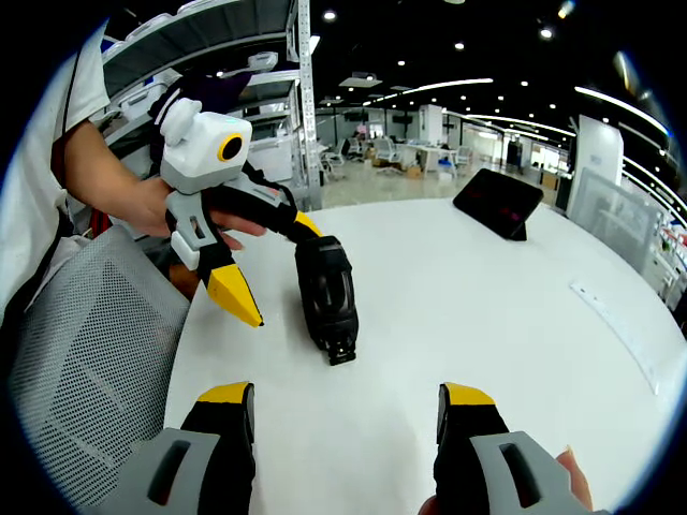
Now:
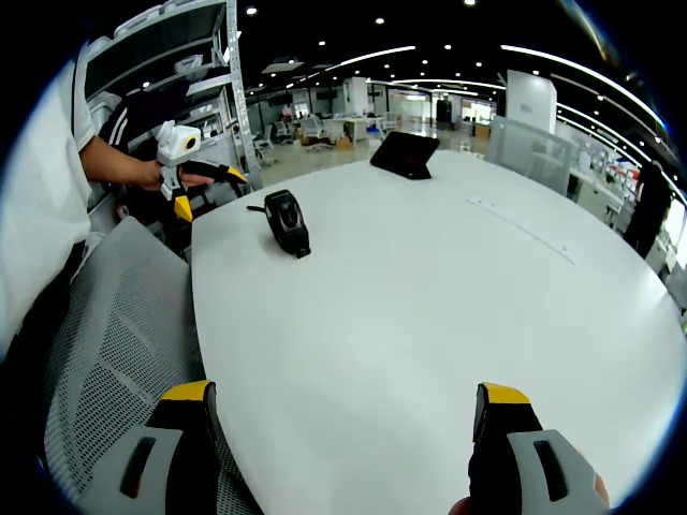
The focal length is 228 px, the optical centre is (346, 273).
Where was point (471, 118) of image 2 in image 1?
[540, 164]
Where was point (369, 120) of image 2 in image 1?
[442, 152]
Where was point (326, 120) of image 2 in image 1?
[400, 145]
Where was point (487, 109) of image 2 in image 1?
[556, 157]
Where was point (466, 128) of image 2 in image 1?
[534, 174]
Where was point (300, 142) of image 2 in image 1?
[370, 162]
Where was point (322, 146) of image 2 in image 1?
[392, 170]
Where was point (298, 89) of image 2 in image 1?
[375, 109]
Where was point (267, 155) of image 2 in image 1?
[337, 169]
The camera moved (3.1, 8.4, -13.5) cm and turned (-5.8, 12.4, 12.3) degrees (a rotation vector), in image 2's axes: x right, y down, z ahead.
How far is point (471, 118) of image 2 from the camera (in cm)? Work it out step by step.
Same point in image 1: (540, 164)
Lens distortion: too large to triangulate
Depth by eye ≈ 401.2 cm
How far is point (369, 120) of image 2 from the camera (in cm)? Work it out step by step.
Same point in image 1: (442, 152)
Lens distortion: too large to triangulate
Depth by eye ≈ 386.6 cm
